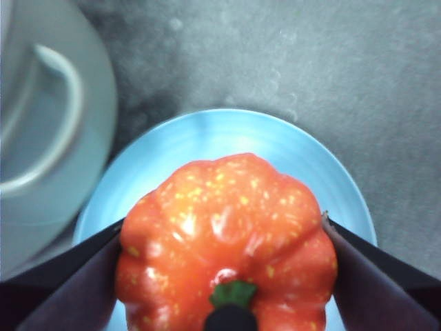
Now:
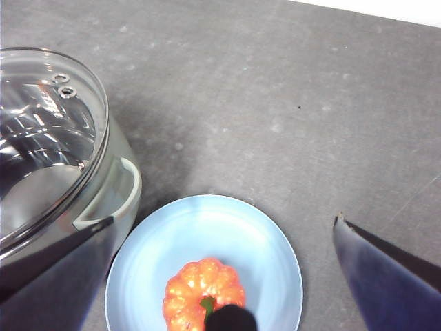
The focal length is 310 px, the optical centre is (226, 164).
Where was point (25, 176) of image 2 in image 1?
out of view
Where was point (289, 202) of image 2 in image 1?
[354, 116]
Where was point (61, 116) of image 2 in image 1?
out of view
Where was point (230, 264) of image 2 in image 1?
hidden
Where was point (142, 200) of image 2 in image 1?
[125, 114]
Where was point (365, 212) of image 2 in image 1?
out of view
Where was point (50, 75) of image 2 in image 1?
out of view
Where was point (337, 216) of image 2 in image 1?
[434, 140]
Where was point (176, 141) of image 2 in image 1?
[172, 16]
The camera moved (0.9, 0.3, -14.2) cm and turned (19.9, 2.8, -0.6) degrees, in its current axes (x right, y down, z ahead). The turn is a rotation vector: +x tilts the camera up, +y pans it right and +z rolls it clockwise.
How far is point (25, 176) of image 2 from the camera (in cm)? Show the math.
In image 1: out of view, so can't triangulate
Estimated depth ≈ 40.4 cm
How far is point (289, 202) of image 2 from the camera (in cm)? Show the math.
In image 1: (354, 116)
Lens distortion: small
With the camera's turn undone = (354, 116) rotated by (-19.9, -2.8, 0.6) degrees = (337, 226)
Shift in x = 337 - 289 = 48 px
Pixels from centre = 337 - 226 = 111 px
Depth = (focal length × move right - pixels from centre × move ahead) / shift = (310 × 0.9 - 111 × (-14.2)) / 48 = (279 - (-1576.2)) / 48 = 1855.2 / 48 = 38.6 cm
